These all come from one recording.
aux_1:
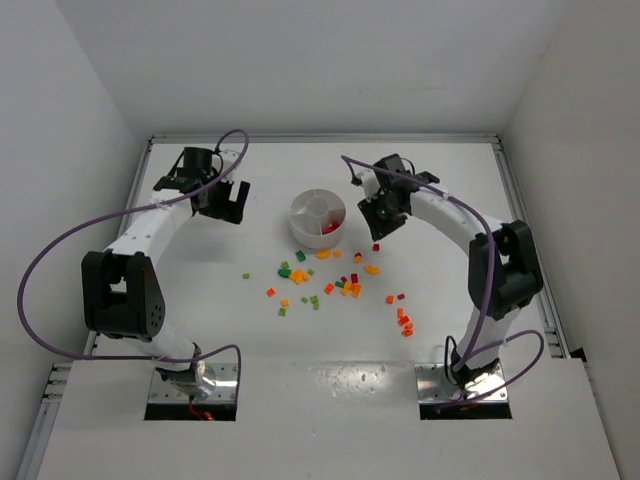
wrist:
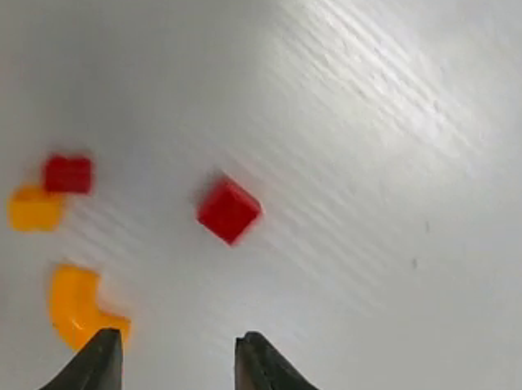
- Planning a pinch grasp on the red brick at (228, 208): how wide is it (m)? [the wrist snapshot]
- 0.02 meters
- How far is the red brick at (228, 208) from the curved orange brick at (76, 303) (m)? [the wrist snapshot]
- 0.07 meters
